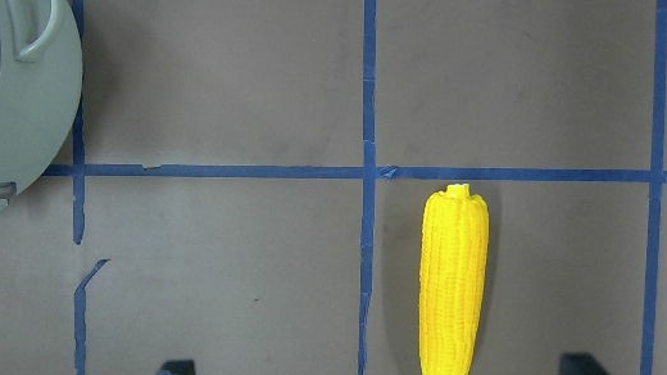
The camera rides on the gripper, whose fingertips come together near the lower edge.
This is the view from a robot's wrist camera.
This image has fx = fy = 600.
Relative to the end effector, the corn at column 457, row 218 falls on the right.
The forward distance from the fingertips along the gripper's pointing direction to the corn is 29.3 centimeters.
